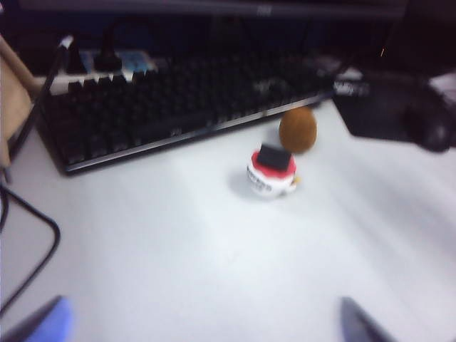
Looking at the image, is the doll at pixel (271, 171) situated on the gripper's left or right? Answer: right
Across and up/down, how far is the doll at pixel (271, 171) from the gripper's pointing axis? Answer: 47 mm to the right and 86 mm down
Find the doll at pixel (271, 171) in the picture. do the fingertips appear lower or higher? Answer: lower
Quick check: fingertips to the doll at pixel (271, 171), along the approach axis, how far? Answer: 236 mm
